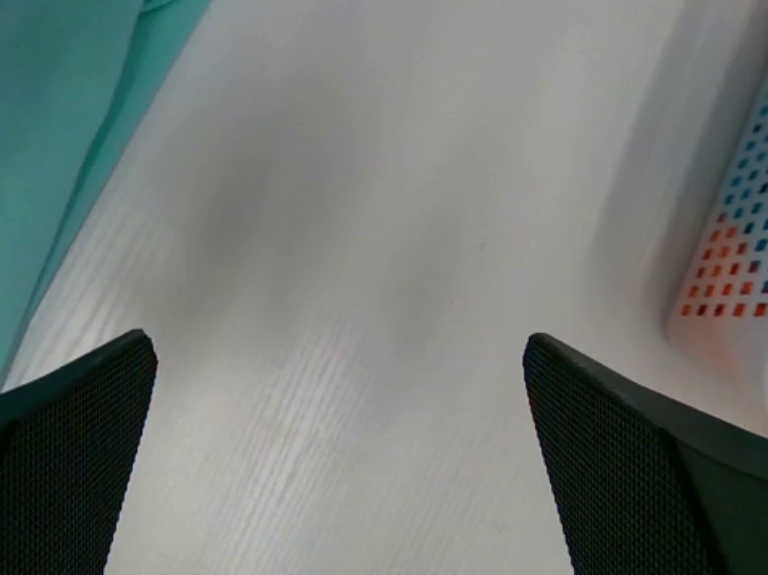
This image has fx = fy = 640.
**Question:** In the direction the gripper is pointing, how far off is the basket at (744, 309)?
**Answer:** 7.9 cm

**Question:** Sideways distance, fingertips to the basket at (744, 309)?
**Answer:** 17.4 cm to the right

